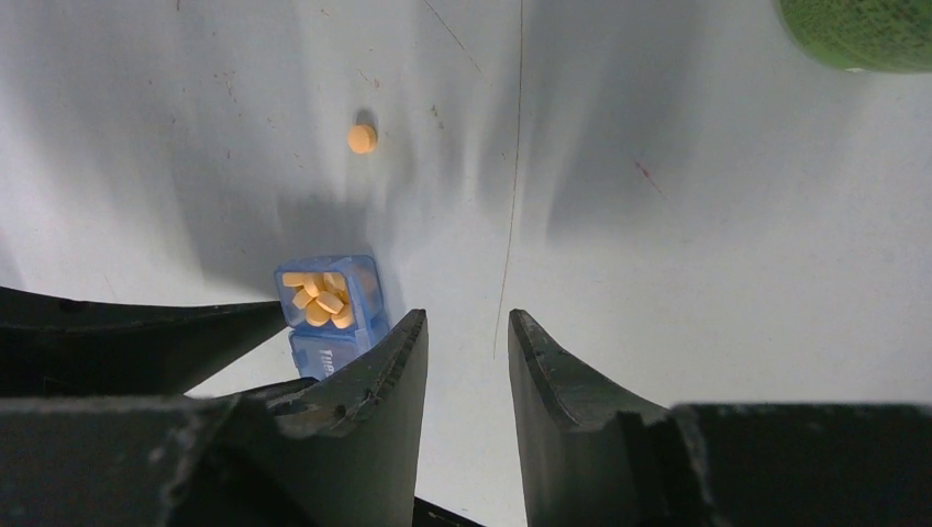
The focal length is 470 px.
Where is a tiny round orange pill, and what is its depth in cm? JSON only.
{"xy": [361, 137], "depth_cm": 17.3}
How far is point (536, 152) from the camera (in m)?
0.152
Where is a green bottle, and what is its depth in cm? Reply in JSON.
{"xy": [865, 35], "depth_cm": 7.3}
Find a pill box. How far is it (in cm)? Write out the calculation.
Position in the image: (328, 286)
Edges: (288, 324), (382, 302)
Span in the image = √((382 − 288)² + (324 − 302)²) = 97 px
Physical span ≈ 4.1 cm
Depth = focal length × physical span ÷ span in the image = 470 × 4.1 ÷ 97 = 19.9 cm
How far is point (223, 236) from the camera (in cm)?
23.1
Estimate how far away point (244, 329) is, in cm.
21.2
